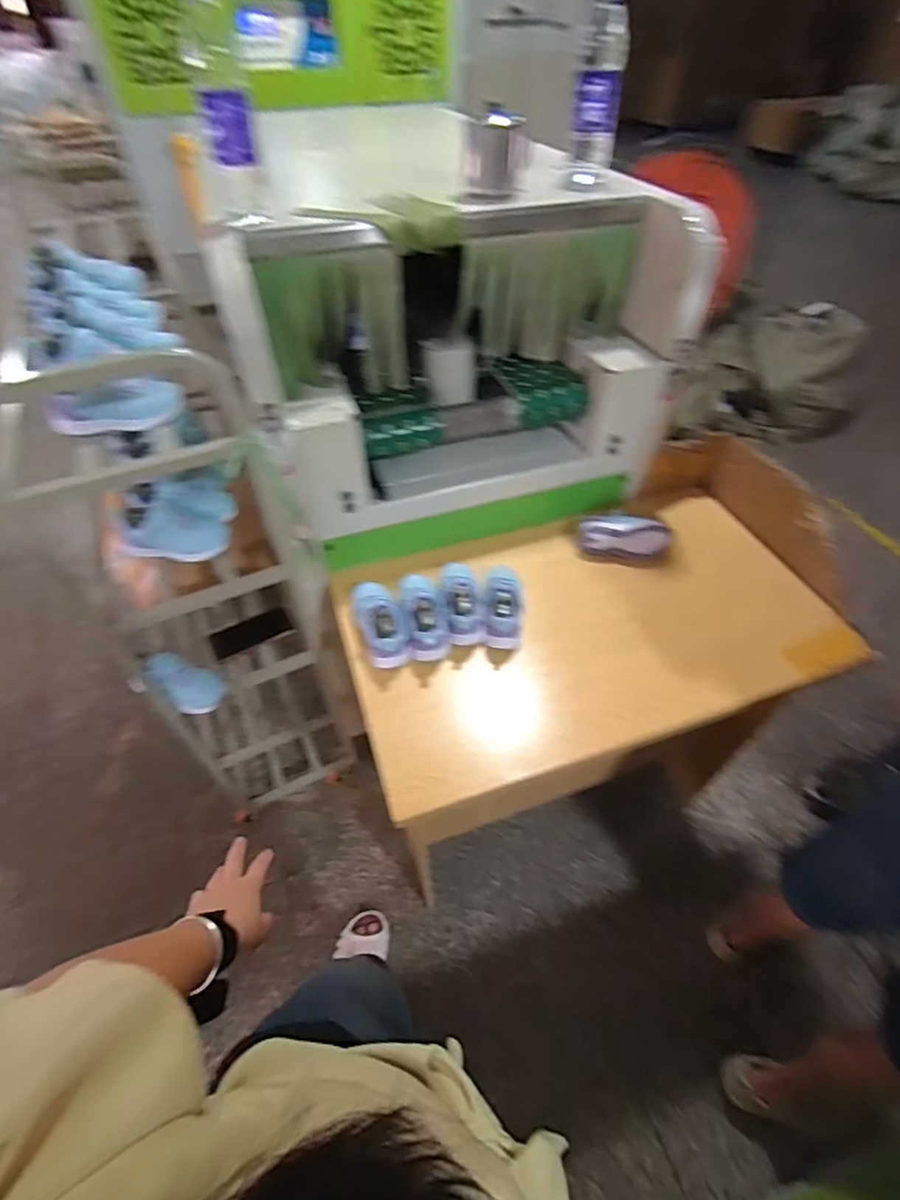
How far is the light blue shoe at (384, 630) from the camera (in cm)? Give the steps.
Opposite edges: (363, 582), (397, 668)
True span across the view ≈ 15.0 cm
Apparent span = √((397 - 363)² + (668 - 582)²) = 92 px
Focal length ≈ 530 px
Distance from the camera = focal length × true span / apparent span = 530 × 15.0 / 92 = 86.4 cm
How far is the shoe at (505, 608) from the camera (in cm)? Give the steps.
Opposite edges: (503, 567), (503, 651)
True span across the view ≈ 14.1 cm
Apparent span = 651 - 567 = 84 px
Distance from the camera = focal length × true span / apparent span = 530 × 14.1 / 84 = 89.0 cm
